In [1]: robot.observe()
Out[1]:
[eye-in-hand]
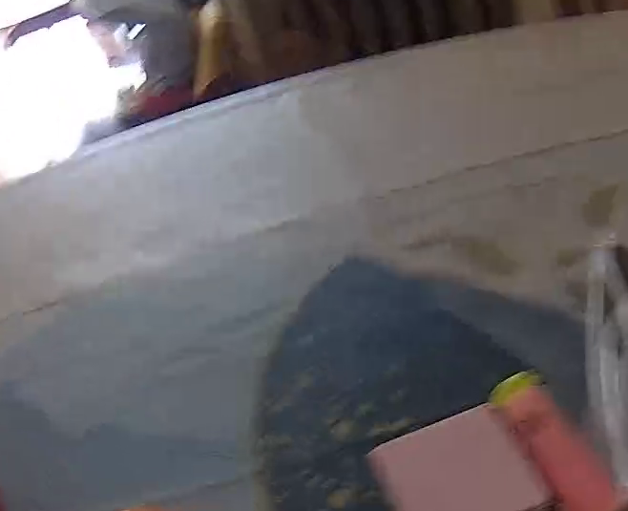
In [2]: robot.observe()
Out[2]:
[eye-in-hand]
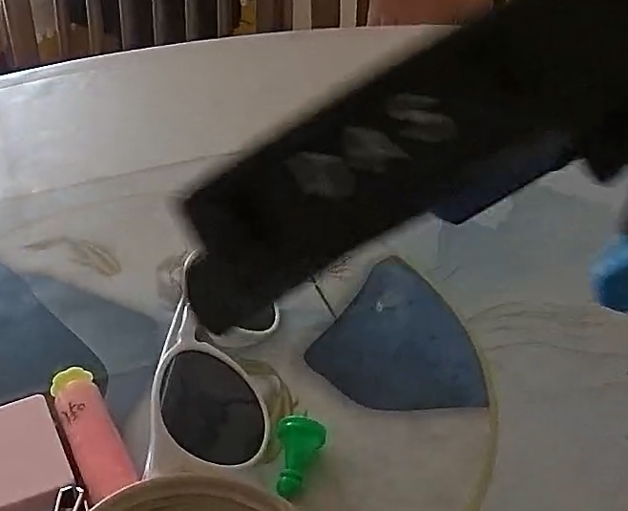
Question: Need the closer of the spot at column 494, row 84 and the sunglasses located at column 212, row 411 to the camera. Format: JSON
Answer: {"result": "spot at column 494, row 84"}

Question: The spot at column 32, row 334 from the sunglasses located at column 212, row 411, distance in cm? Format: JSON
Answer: {"result_cm": 9.4}

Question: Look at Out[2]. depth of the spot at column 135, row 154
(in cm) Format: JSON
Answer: {"result_cm": 39.0}

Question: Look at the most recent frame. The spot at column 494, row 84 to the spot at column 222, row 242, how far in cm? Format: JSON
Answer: {"result_cm": 4.8}

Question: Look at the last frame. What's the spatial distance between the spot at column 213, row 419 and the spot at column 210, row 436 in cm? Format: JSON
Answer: {"result_cm": 0.7}

